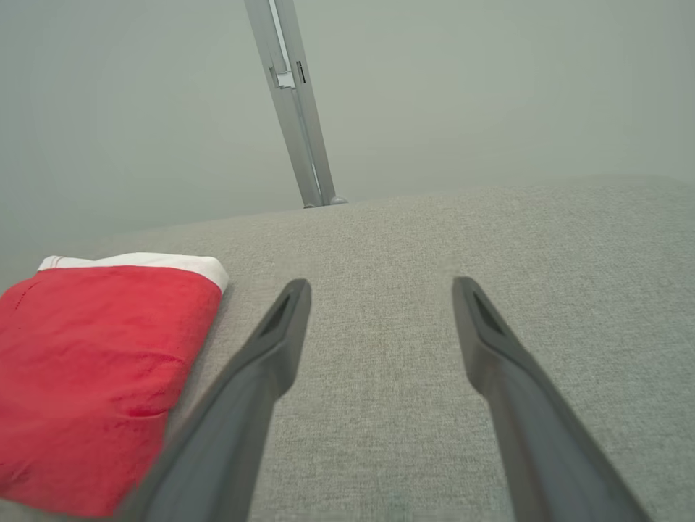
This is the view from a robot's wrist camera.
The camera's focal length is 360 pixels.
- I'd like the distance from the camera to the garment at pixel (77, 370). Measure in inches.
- It's roughly 8.3in from the lens.
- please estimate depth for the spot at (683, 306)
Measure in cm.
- Close to 21.3cm.
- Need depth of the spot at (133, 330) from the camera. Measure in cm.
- About 23.4cm from the camera.
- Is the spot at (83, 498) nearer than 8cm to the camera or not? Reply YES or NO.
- NO
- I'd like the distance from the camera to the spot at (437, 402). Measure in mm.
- I'd estimate 195mm.
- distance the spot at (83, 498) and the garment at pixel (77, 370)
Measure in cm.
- Estimated: 7.1cm.
